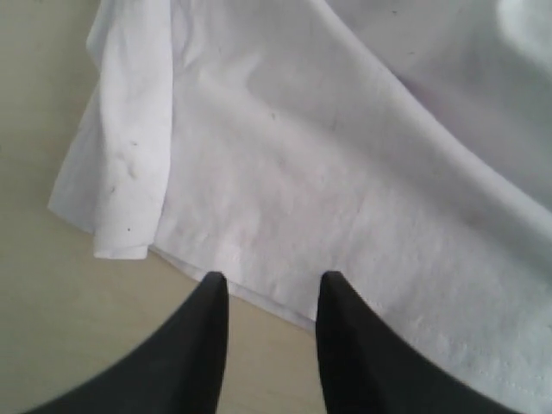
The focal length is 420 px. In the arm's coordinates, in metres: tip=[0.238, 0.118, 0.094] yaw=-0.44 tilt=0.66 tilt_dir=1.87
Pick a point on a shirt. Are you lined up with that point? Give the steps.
Shirt: pixel (345, 172)
Spot straight below the gripper: (364, 277)
Error right in the picture ≈ -0.009 m
Error up in the picture ≈ 0.052 m
Picture right, in the arm's axes = (cos(yaw), sin(yaw)) = (cos(-0.44), sin(-0.44)) = (0.905, -0.426)
Picture up, in the arm's axes = (-sin(yaw), cos(yaw)) = (0.426, 0.905)
Move = error right · picture right + error up · picture up = -0.009 · (0.905, -0.426) + 0.052 · (0.426, 0.905) = (0.014, 0.051) m
Goal = tip + move = (0.238, 0.118) + (0.014, 0.051) = (0.252, 0.169) m
Length of the move = √(0.014² + 0.051²) = 0.053 m
Lined up (within 0.02 m)? 0.053 ≥ 0.02, so no
